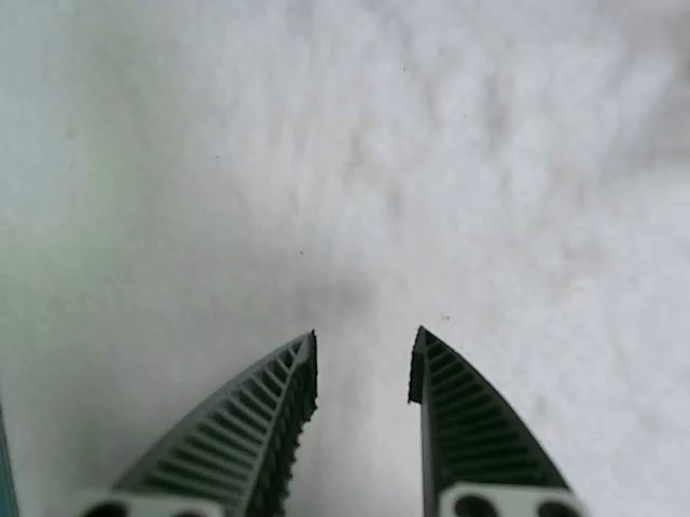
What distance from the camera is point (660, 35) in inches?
5.20

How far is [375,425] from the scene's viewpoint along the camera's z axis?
0.153 meters

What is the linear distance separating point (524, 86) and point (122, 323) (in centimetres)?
15.0

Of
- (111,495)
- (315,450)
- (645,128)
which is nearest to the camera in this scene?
(111,495)

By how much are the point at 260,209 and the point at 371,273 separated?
4.1 cm

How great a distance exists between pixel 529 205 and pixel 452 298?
0.115 feet

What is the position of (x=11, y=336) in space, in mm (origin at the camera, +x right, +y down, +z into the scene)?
(-122, 28, 178)

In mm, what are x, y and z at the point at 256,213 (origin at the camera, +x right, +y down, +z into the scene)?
(-29, -15, 157)

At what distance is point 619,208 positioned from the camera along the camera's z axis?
13.6cm

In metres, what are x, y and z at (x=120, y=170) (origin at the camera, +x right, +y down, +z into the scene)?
(-0.076, -0.030, 0.166)

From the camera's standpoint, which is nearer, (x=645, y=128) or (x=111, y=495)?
(x=111, y=495)

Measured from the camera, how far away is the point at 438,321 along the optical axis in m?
0.148

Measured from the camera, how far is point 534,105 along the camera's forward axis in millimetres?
139

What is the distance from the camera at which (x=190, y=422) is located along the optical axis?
92 millimetres

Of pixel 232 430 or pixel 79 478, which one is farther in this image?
pixel 79 478

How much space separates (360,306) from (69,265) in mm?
104

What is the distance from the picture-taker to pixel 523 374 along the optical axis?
14.4 cm

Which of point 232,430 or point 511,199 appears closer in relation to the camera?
point 232,430

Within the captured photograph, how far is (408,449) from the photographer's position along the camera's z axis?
0.498 feet

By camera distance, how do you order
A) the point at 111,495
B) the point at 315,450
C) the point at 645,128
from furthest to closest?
the point at 315,450
the point at 645,128
the point at 111,495

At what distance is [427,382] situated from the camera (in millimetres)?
104

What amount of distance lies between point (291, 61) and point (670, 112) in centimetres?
10.9

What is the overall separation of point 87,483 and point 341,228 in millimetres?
131
